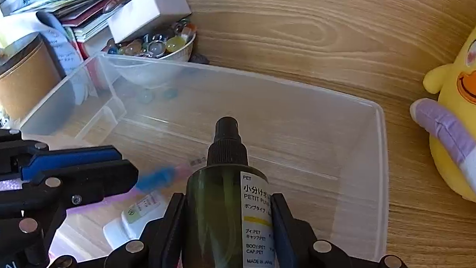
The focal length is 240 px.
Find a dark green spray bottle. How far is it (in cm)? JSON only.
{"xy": [229, 241], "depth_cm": 8.4}
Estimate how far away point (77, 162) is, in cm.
10.9
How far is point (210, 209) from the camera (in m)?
0.093
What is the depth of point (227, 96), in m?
0.192
